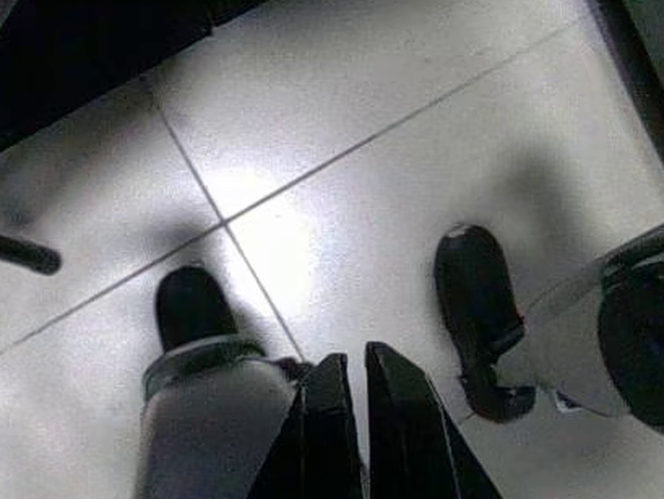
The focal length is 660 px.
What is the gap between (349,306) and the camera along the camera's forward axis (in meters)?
0.634

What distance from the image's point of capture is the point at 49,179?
581mm

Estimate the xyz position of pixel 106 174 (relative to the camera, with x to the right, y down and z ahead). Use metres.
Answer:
(-0.207, -0.068, 0.591)

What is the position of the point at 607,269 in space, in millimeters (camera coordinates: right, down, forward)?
(152, 11, 377)

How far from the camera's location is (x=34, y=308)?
57.9 cm

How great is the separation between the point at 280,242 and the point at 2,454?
0.324 metres

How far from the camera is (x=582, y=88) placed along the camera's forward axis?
0.674 m

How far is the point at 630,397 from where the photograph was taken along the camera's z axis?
0.343 metres

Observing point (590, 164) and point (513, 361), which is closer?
point (513, 361)

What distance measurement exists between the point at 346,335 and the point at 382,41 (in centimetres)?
28.0

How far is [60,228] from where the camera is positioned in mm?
583

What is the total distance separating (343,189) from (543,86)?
0.724 ft

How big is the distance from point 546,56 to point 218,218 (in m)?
0.355

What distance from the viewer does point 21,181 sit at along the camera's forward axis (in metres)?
0.576

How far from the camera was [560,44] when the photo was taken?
0.670 metres

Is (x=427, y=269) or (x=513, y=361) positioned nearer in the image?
(x=513, y=361)

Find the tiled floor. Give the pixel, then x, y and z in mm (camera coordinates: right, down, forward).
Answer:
(400,78), at (63, -161, 640)
